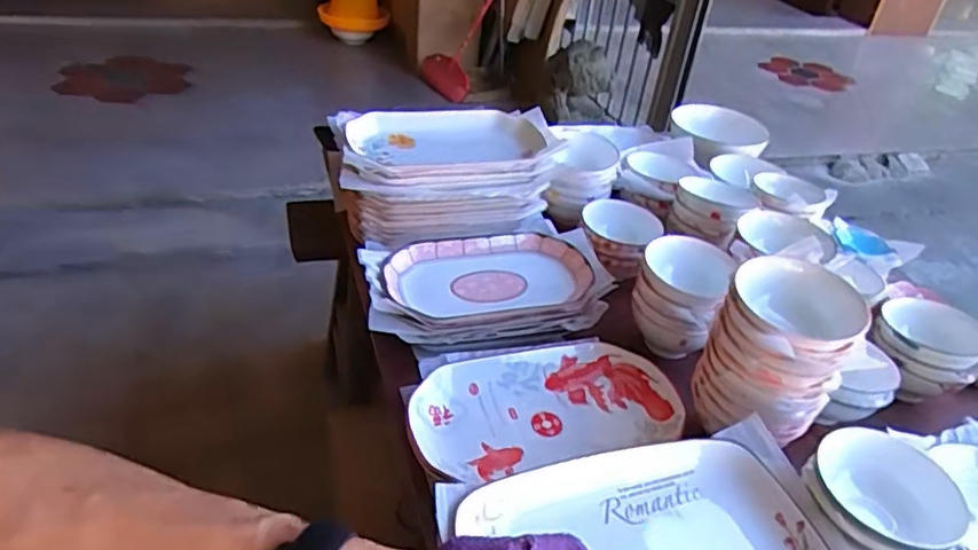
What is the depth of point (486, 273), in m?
0.880
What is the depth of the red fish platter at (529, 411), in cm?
77.2
